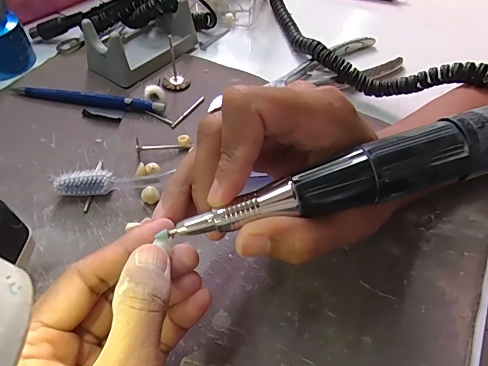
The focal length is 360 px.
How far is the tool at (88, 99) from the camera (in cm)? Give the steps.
Edge pixels: (11, 91), (164, 108)
Actual span parallel to the image plane ≈ 12.8 cm
Span in the image = √((164 - 11)² + (108 - 91)²) = 154 px
Depth = focal length · actual span / span in the image = 360 · 12.8 / 154 = 29.9 cm
